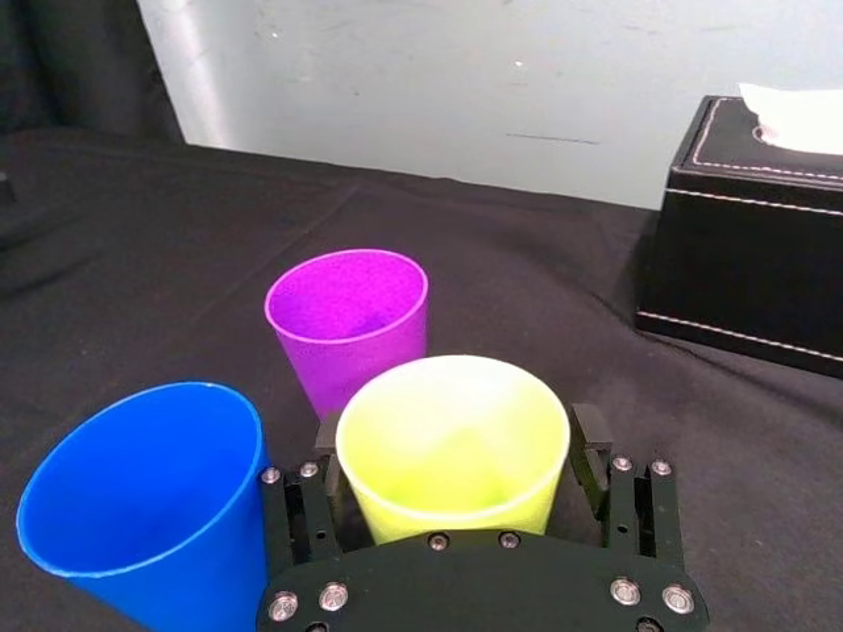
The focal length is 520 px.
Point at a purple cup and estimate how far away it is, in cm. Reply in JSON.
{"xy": [347, 312], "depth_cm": 23.8}
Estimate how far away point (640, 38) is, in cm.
56.1
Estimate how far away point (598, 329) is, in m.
0.294
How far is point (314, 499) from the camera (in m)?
0.151
